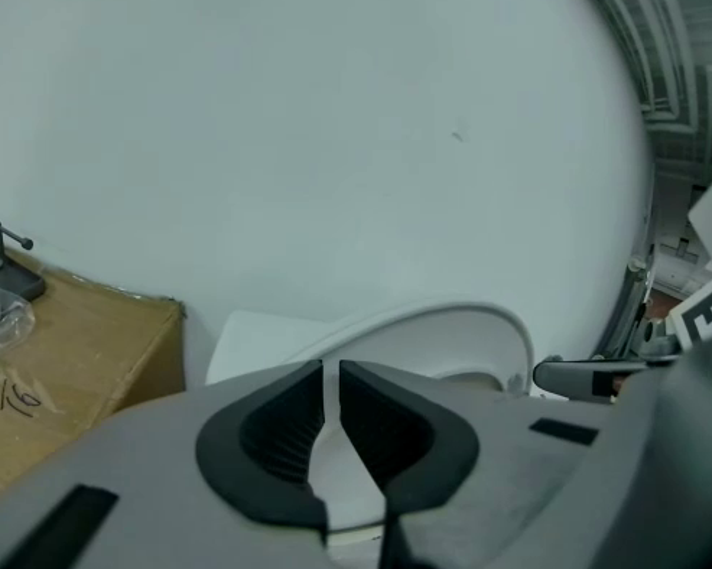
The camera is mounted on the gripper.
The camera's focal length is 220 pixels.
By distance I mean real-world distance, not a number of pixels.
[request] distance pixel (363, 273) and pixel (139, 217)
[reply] As the crow flies, pixel (363, 273) to pixel (139, 217) is 36.2 cm.
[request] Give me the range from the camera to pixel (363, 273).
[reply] In camera coordinates, pixel (363, 273) has a depth of 36.1 cm.
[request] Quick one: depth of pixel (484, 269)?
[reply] The z-distance from the camera to pixel (484, 269) is 45.3 cm.
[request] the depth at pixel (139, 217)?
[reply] The image puts pixel (139, 217) at a depth of 21.8 cm.
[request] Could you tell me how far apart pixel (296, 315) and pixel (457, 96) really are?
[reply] The 3D distance between pixel (296, 315) and pixel (457, 96) comes to 48.0 cm.
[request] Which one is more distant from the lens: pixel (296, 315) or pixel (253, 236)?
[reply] Given pixel (296, 315) and pixel (253, 236), the farther one from the lens is pixel (296, 315).
